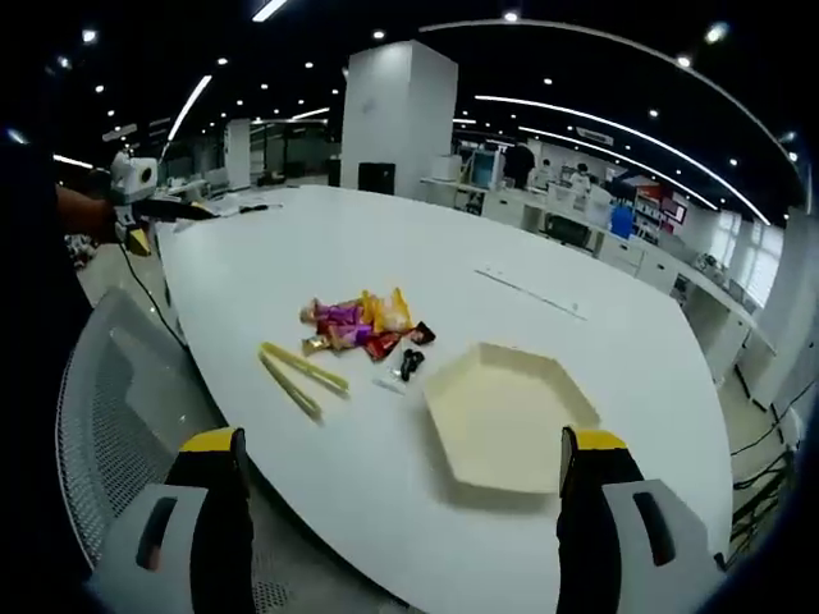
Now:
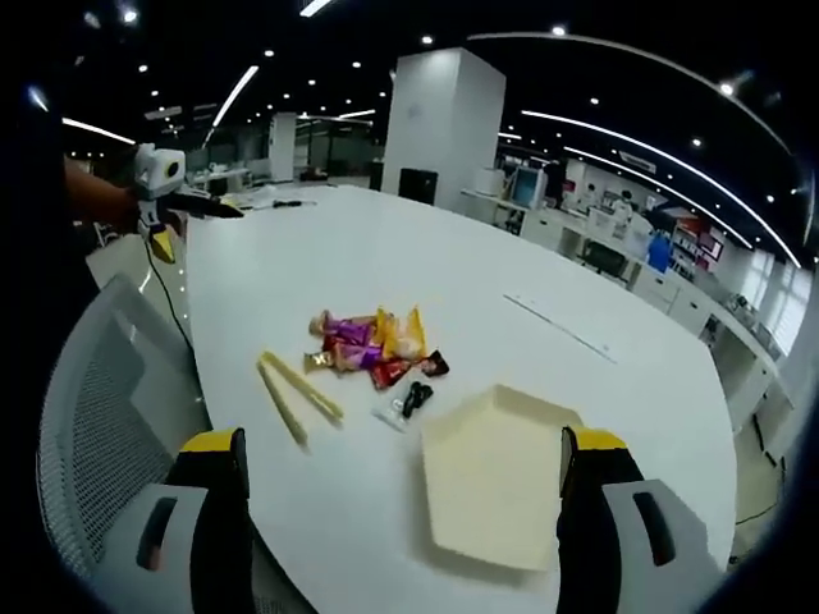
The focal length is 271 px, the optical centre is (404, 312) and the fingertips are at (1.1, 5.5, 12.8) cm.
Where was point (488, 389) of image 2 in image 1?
[472, 347]
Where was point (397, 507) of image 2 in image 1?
[410, 457]
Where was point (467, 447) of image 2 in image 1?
[464, 398]
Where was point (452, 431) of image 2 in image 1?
[448, 386]
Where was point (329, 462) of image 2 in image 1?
[342, 429]
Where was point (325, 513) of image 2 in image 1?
[348, 475]
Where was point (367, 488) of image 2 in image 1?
[381, 445]
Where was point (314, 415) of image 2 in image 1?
[320, 391]
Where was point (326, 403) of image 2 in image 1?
[330, 378]
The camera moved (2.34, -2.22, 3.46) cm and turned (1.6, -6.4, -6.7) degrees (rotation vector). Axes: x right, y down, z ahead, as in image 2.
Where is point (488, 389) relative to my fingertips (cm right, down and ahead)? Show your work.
Match in image 1: (472, 347)
Lens distortion: too large to triangulate
Depth: about 28.8 cm
Right of the camera: about 9.5 cm
Down from the camera: about 8.7 cm
Offset = (right, down, depth) - fingertips = (9.5, 8.7, 28.8) - (1.1, 5.5, 12.8) = (8.4, 3.2, 16.0) cm
Would the fingertips close on that exact spot? no
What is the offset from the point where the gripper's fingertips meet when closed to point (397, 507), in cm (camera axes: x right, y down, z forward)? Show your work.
Match in image 1: (410, 457)
Lens distortion: too large to triangulate
Depth: about 19.3 cm
Right of the camera: about -0.6 cm
Down from the camera: about 17.1 cm
Offset = (right, down, depth) - fingertips = (-0.6, 17.1, 19.3) - (1.1, 5.5, 12.8) = (-1.7, 11.6, 6.5) cm
Would the fingertips close on that exact spot? no
